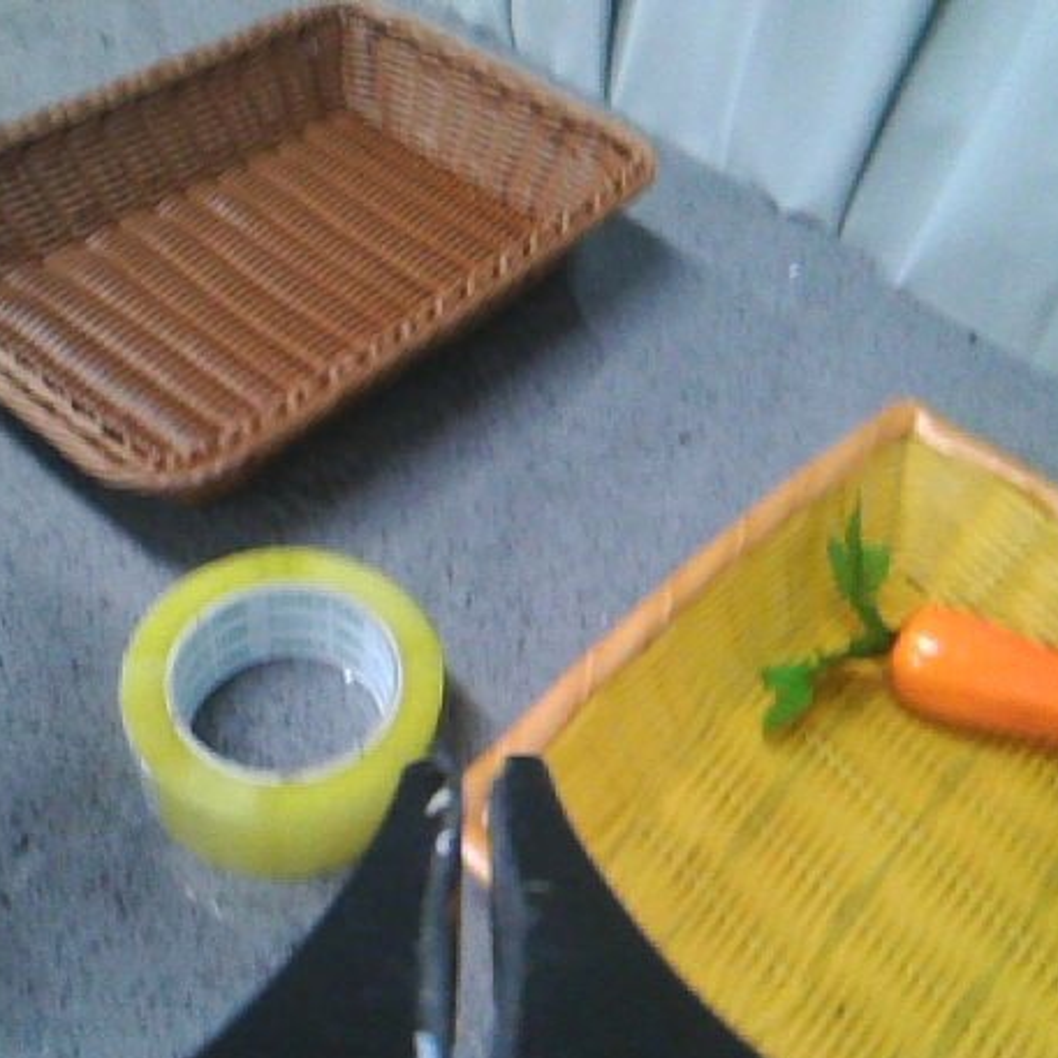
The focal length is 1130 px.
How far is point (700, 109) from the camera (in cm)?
68.2
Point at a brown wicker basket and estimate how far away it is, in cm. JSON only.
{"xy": [195, 253], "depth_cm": 58.4}
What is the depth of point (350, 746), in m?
0.432
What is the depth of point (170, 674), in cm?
39.0
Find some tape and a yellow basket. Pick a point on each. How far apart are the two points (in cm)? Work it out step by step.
Tape: at (267, 603), depth ≈ 42.3 cm
Yellow basket: at (885, 892), depth ≈ 40.4 cm
Offset across the image ≈ 24.4 cm
Depth offset = 42.3 - 40.4 = 1.9 cm
Total distance = √(offset across the image² + depth offset²) = √(24.4² + 1.9²) = 24.5 cm
